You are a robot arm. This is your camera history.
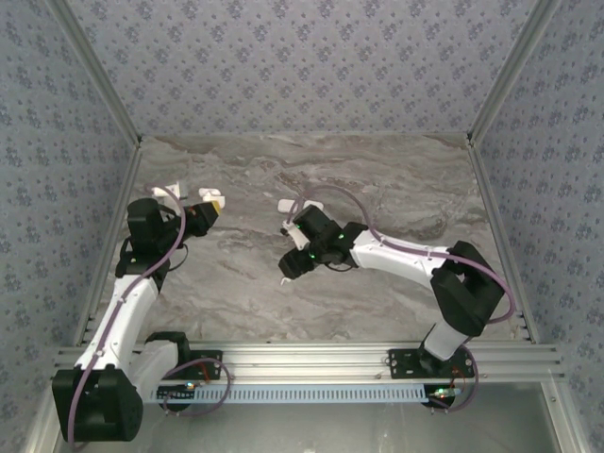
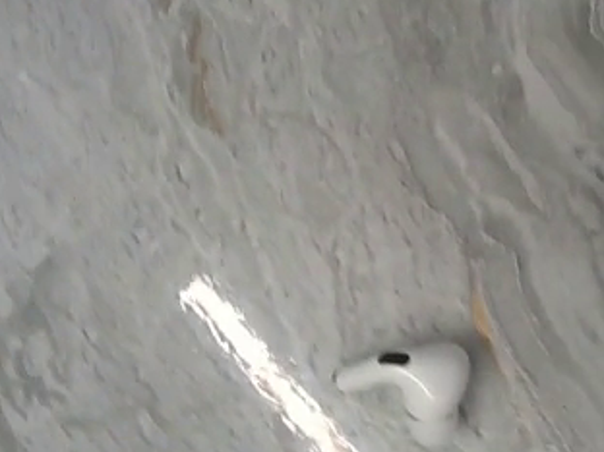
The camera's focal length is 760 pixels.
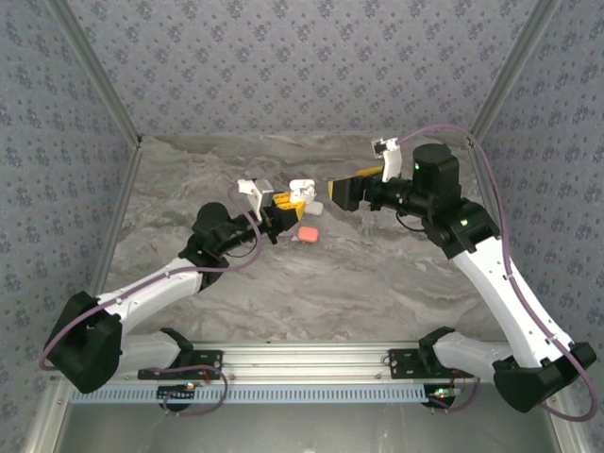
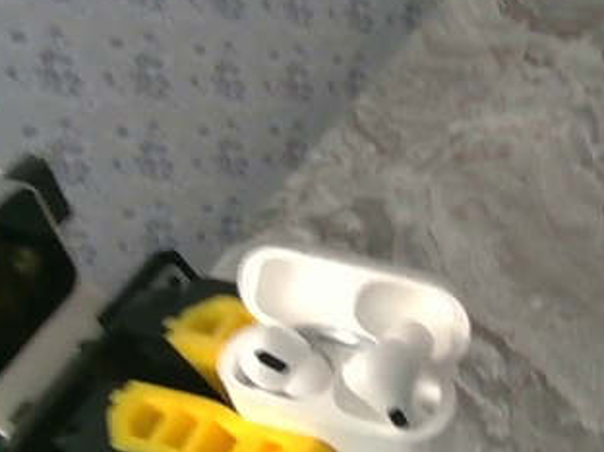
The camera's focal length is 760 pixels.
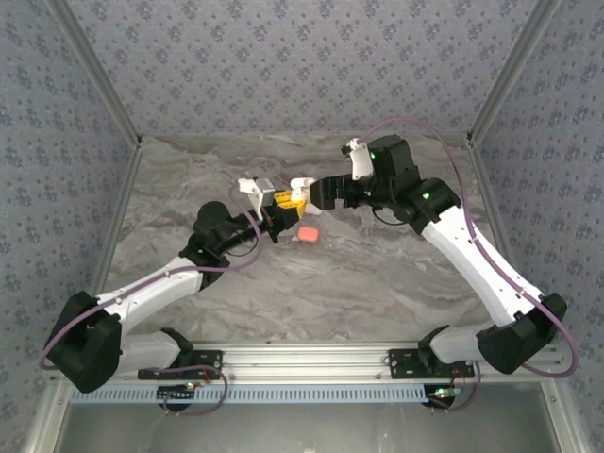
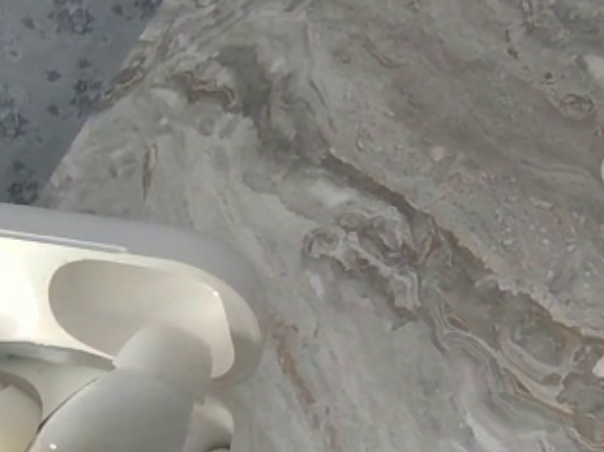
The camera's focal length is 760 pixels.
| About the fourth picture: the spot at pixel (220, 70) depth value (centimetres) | 81.8 |
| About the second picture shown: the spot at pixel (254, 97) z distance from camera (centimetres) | 19.7 |
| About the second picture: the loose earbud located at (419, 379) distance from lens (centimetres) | 16.5 |
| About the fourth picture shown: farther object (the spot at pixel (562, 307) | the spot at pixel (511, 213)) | spot at pixel (511, 213) |
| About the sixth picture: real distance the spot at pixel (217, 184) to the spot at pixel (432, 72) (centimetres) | 18.5 |
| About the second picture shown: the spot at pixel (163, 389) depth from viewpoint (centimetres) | 20.4 |
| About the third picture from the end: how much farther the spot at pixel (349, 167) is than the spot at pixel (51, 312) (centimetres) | 54.8 |
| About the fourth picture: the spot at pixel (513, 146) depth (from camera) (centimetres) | 64.7 |
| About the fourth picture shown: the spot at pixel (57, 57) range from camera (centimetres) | 72.9 |
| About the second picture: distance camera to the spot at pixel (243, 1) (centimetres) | 20.0 |
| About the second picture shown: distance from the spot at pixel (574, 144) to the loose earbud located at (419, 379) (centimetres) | 6.3 |
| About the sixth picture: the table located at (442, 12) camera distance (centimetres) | 51.8 |
